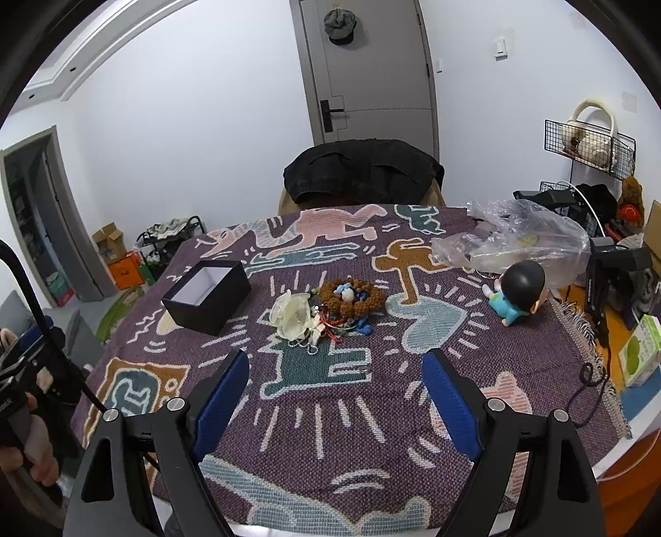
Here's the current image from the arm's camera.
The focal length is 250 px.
which nearer the spot at pixel <142, 238> vs the spot at pixel <550, 235>: the spot at pixel <550, 235>
which nearer the spot at pixel <240, 462> vs the spot at pixel <313, 219>: the spot at pixel <240, 462>
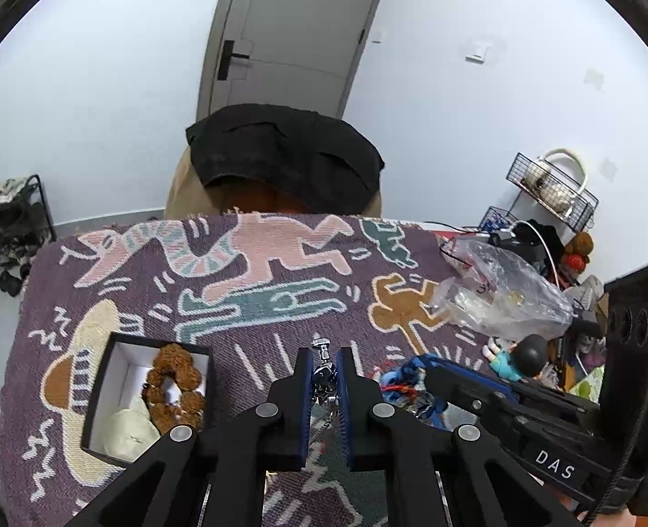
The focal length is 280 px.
which nearer the spot at pixel <341, 81> vs the spot at pixel <331, 282>: the spot at pixel <331, 282>
which nearer the spot at pixel <397, 252> vs the spot at pixel <427, 122>: the spot at pixel <397, 252>
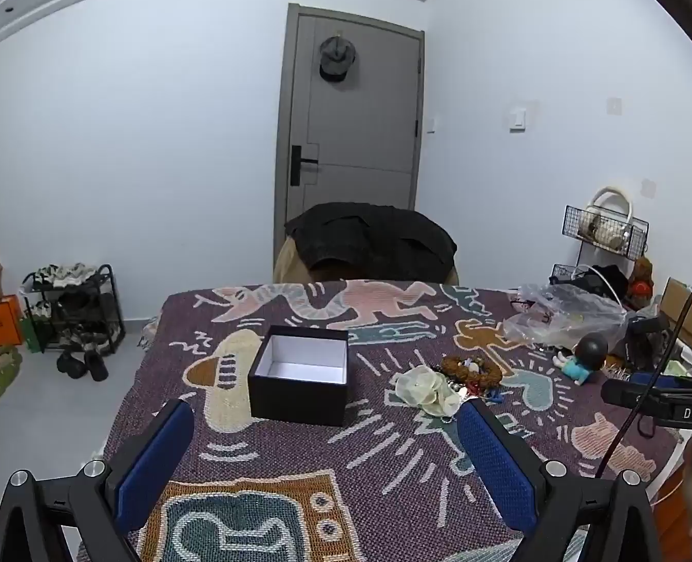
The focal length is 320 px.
which nearer the spot at pixel <136, 158> vs the spot at pixel <392, 163>: the spot at pixel <136, 158>
